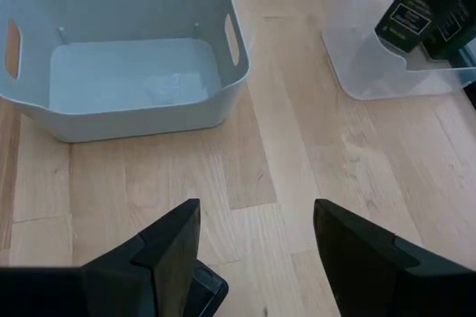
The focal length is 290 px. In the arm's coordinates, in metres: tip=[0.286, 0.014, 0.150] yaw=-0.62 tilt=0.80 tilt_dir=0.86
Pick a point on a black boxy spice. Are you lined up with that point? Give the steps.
Black boxy spice: pixel (473, 14)
Spot straight below the gripper: (225, 254)
Offset right in the picture ~ 0.281 m
Offset up in the picture ~ 0.263 m
Picture right, in the arm's axes = (cos(yaw), sin(yaw)) = (cos(-0.62), sin(-0.62)) = (0.814, -0.581)
Picture up, in the arm's axes = (-sin(yaw), cos(yaw)) = (0.581, 0.814)
Move = offset right * picture right + offset up * picture up = 0.281 * (0.814, -0.581) + 0.263 * (0.581, 0.814) = (0.382, 0.051) m
Target = tip + move = (0.286, 0.014) + (0.382, 0.051) = (0.668, 0.065) m
Distance to move = sqrt(0.382**2 + 0.051**2) = 0.385 m
Lined up (within 0.02 m)? 0.385 >= 0.02, so no
